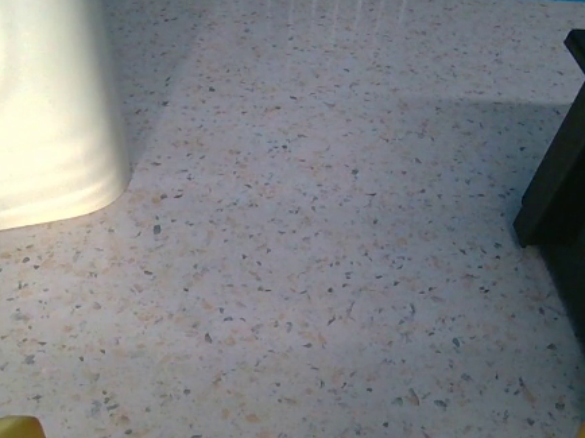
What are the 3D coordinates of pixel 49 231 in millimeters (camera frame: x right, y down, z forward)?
(-100, 5, 216)

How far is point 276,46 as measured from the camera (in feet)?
1.089

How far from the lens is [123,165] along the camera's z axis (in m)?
0.230

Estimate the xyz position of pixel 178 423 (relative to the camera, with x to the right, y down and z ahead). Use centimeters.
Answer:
(-3.6, 6.5, 16.3)

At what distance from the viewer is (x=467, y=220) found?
0.767 ft

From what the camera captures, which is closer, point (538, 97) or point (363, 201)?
point (363, 201)

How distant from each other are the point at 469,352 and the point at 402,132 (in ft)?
0.425

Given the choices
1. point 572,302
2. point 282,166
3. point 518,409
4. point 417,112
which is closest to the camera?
point 518,409

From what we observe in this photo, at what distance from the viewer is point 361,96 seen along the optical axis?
11.75 inches

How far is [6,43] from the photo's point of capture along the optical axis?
16.5 centimetres

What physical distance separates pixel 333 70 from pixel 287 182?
0.103 meters

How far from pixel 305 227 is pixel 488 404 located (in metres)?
0.100

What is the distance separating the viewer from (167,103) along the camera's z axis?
0.283 m

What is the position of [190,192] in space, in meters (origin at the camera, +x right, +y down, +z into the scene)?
(-0.045, -0.012, 0.237)

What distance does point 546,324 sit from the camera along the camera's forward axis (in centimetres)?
19.7

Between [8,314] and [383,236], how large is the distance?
14.8 centimetres

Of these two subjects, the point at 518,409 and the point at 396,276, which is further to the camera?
the point at 396,276

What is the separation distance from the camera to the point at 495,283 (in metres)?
0.209

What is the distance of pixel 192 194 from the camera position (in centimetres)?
23.6

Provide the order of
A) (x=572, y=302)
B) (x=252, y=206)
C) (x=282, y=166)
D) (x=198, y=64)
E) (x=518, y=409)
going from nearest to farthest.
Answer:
(x=518, y=409)
(x=572, y=302)
(x=252, y=206)
(x=282, y=166)
(x=198, y=64)

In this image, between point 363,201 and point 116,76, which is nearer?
point 363,201

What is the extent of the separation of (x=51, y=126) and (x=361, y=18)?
241 millimetres

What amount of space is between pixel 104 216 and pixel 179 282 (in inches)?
1.95
